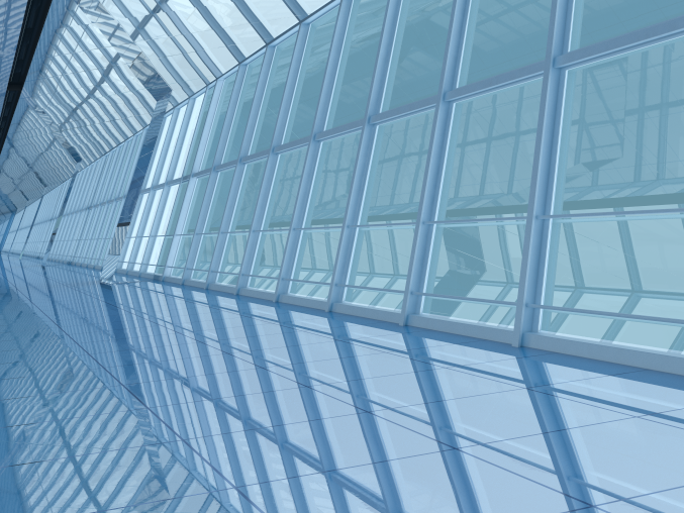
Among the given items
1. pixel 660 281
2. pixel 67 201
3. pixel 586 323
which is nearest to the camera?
pixel 67 201

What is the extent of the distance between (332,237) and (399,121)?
6312 mm

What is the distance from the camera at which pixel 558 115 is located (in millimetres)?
7416

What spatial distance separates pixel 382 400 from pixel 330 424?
615mm

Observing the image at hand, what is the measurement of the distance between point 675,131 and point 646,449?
1788 inches

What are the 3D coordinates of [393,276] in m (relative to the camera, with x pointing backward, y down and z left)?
(-33.63, 0.62, -1.88)

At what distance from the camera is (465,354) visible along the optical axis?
23.1ft

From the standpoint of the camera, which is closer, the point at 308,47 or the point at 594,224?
the point at 308,47

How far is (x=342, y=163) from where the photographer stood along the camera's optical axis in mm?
32460

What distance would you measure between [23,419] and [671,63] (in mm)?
46404

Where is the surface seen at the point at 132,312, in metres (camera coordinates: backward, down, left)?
(-12.51, 0.69, 2.81)

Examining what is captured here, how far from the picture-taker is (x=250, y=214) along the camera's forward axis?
31.6m

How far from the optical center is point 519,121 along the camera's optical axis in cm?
4011

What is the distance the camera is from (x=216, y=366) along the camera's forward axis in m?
7.24

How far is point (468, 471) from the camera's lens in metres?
3.99

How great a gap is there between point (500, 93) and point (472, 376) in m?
35.1

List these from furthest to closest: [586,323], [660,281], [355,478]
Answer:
[660,281], [586,323], [355,478]

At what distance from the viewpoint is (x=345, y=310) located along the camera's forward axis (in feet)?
34.8

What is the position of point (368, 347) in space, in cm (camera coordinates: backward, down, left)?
(-772, 69, -21)

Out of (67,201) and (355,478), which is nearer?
(355,478)

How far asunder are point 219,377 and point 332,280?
4.38m

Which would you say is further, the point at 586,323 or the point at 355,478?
the point at 586,323

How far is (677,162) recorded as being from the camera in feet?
151
